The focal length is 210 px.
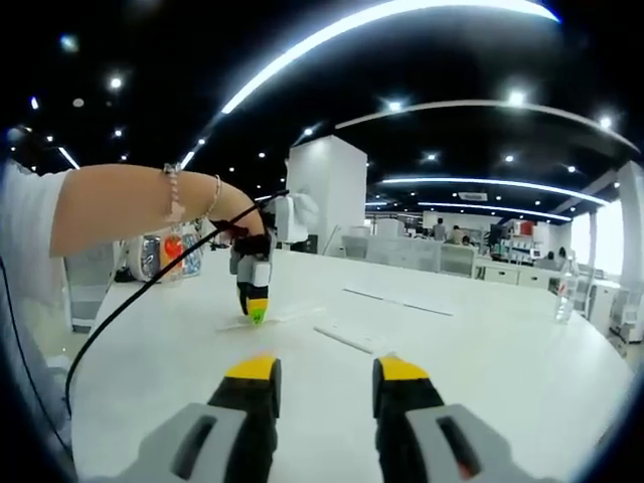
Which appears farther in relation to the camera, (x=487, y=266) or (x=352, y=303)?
(x=487, y=266)

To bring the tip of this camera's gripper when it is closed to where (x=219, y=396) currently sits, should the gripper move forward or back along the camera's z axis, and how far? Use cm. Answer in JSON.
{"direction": "back", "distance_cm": 6.4}

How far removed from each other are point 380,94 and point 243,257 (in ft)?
9.571

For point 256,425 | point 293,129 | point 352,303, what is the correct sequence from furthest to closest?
point 293,129 > point 352,303 > point 256,425

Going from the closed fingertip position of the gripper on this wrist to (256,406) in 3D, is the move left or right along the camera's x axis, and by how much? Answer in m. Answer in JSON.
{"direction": "left", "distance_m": 0.037}

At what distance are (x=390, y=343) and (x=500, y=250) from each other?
541.6 cm

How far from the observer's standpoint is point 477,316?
37.2 cm

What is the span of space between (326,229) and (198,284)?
275.3 cm

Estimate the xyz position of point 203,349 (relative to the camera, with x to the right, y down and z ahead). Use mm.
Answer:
(-147, 112, 212)

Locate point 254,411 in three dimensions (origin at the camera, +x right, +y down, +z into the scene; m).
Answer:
(-0.026, 0.056, 0.060)

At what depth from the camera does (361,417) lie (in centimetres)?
14.0

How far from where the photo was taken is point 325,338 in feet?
0.950

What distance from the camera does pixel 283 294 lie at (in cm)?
48.8

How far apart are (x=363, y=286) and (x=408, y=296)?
14.8 centimetres

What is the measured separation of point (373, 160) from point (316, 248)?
102.53 inches

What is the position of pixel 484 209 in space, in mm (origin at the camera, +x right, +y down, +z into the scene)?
(4722, -1418, 4845)

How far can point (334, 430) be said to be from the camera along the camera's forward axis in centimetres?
12.5

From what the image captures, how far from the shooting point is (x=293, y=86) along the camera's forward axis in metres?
2.057

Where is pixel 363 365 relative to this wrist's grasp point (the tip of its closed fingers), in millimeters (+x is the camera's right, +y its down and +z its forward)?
(35, 71, 95)

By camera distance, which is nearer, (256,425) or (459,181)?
(256,425)

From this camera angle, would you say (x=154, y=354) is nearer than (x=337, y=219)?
Yes

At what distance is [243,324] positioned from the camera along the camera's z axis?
0.997 ft

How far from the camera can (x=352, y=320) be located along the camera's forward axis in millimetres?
363

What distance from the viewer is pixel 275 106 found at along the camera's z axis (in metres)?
2.492

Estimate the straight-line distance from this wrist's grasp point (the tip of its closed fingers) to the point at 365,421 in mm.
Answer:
82

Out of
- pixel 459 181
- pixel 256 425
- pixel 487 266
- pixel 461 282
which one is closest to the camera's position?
pixel 256 425

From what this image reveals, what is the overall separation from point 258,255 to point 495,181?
215.56 inches
